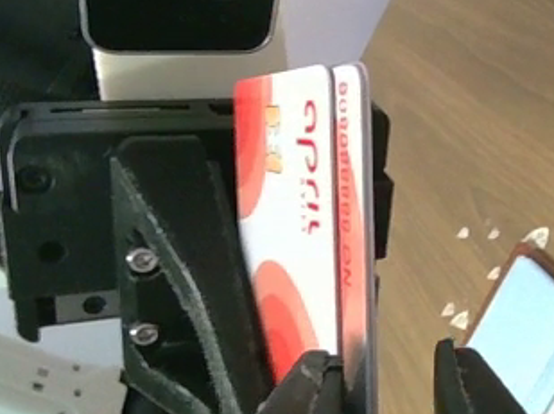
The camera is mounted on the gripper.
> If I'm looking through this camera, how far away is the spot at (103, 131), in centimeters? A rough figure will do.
17
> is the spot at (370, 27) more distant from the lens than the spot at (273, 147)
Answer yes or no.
Yes.
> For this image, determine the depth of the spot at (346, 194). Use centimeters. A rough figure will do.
10
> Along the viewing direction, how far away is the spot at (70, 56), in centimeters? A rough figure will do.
23
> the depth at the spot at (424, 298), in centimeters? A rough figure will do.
48
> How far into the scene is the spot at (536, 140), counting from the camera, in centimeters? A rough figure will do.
42
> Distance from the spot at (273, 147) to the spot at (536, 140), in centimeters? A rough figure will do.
34
